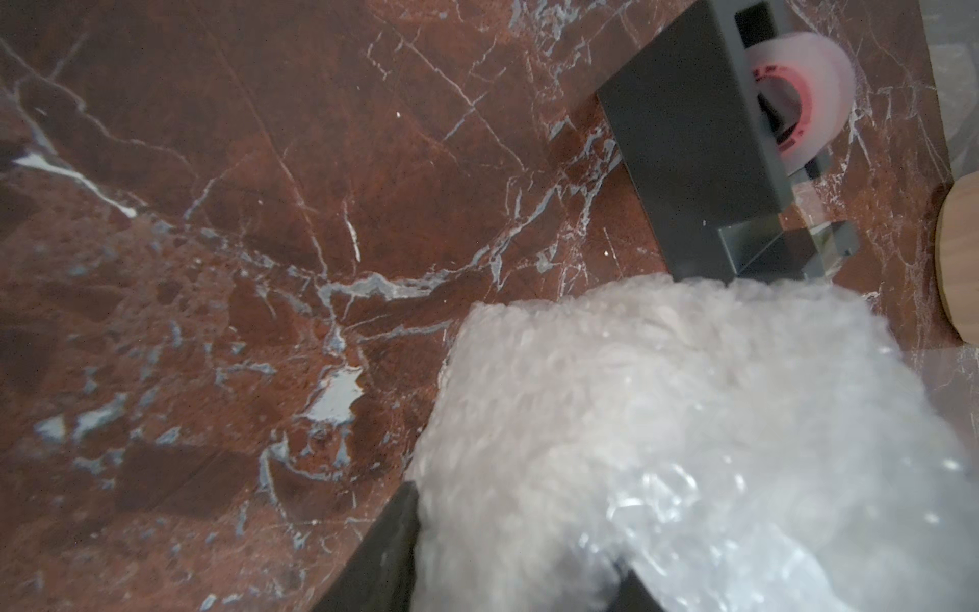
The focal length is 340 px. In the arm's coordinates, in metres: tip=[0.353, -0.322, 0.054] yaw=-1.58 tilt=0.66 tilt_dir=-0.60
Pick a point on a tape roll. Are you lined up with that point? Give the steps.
Tape roll: pixel (803, 58)
Going straight down, the gripper lands at: (444, 448)
Gap right in the picture ~ 0.109 m
Gap up in the picture ~ 0.132 m
Picture right, in the arm's axes = (cos(yaw), sin(yaw)) = (cos(-1.58), sin(-1.58)) = (-0.009, -1.000)
Picture up, in the arm's axes = (-sin(yaw), cos(yaw)) = (1.000, -0.009)
Move = gap right * picture right + gap up * picture up = 0.109 * (-0.009, -1.000) + 0.132 * (1.000, -0.009) = (0.131, -0.110) m
Goal = tip + move = (0.353, -0.322) + (0.131, -0.110) = (0.484, -0.432) m
Length of the move = sqrt(0.131**2 + (-0.110)**2) = 0.171 m
Lined up (within 0.02 m)? 0.171 >= 0.02, so no
